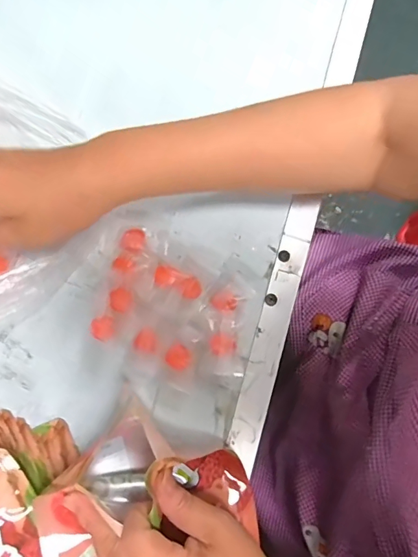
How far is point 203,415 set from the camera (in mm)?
339

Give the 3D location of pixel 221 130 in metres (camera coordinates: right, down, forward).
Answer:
(0.009, -0.100, 0.297)

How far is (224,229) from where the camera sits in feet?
1.22

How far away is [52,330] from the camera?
0.35m

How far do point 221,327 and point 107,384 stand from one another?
105 mm

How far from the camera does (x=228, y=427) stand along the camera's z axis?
1.097ft

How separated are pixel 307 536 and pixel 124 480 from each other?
0.20m

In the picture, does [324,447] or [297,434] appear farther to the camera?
[297,434]

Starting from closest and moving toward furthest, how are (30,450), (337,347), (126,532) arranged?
(126,532)
(30,450)
(337,347)

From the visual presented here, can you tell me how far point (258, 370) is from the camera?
1.127 ft

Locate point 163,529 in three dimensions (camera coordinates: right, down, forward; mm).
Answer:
(-30, 163, 273)

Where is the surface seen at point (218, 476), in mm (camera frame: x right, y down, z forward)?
(7, 153, 326)

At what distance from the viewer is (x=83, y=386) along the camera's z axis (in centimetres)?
34.3

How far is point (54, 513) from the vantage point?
0.988 ft

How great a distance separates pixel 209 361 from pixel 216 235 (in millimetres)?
108

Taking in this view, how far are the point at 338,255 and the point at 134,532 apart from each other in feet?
1.01

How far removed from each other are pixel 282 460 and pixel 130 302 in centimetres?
25.3

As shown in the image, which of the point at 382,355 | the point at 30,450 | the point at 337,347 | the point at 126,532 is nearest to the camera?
the point at 126,532

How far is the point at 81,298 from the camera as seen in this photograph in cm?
35.8

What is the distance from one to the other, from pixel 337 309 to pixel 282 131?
20.2 centimetres

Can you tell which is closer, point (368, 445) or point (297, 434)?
point (368, 445)

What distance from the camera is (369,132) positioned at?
0.29m

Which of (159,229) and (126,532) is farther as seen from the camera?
(159,229)
